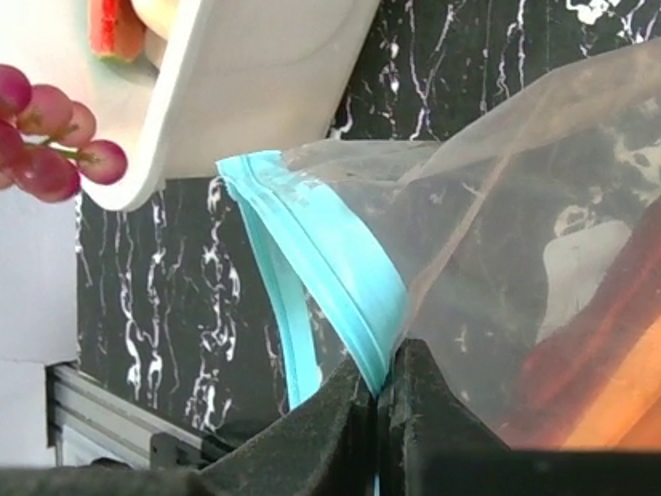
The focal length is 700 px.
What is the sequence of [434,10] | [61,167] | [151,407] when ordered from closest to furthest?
[61,167] → [434,10] → [151,407]

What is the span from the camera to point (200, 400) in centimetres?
61.6

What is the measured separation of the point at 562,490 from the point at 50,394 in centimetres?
87.6

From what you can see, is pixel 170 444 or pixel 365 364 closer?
pixel 365 364

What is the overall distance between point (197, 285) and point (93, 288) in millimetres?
191

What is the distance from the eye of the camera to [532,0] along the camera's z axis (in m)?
0.36

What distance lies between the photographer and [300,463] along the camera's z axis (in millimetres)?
86

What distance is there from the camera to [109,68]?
0.55m

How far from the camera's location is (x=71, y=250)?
0.79 metres

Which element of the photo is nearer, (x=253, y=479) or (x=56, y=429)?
(x=253, y=479)

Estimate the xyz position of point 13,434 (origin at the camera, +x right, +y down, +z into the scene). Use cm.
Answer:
(-34.6, 20.7, 80.7)

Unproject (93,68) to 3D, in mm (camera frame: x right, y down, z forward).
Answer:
(-174, -134, 548)

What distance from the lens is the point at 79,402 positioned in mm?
790

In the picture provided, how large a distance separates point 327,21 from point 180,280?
0.30 meters

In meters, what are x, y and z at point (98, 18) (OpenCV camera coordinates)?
(-0.166, -0.167, 0.536)

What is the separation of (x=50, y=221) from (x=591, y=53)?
24.48 inches

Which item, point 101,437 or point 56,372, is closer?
point 101,437

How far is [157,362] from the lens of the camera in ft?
2.18

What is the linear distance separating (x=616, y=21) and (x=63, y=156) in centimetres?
25.8

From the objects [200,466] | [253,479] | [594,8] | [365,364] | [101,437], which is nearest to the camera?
[253,479]

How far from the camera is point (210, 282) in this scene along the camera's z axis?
59.6cm

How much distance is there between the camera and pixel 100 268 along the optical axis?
736mm

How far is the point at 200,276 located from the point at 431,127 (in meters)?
0.27
